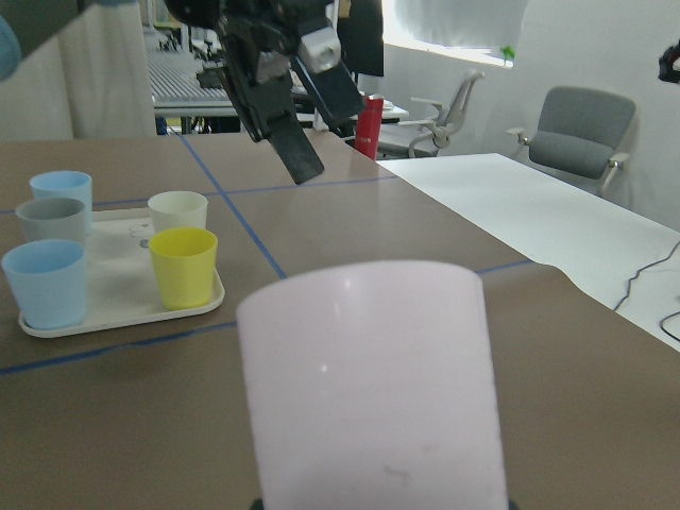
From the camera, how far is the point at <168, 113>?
Somewhere near 176.5 cm.

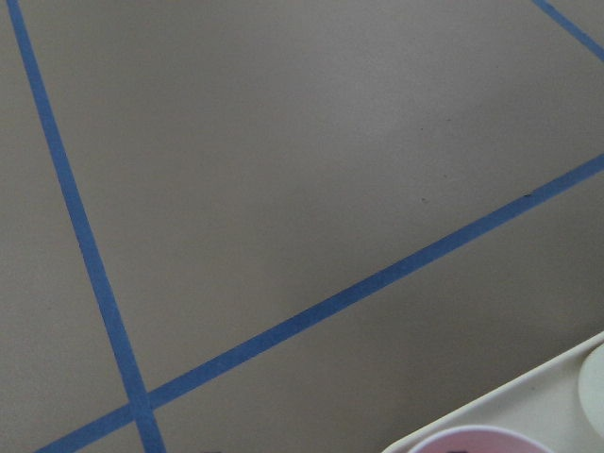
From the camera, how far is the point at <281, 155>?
Somewhere near 30.7 cm.

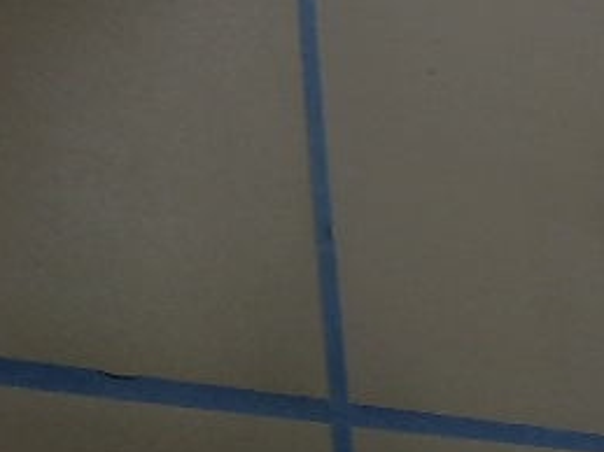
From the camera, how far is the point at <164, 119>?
Somewhere near 45.6 cm.

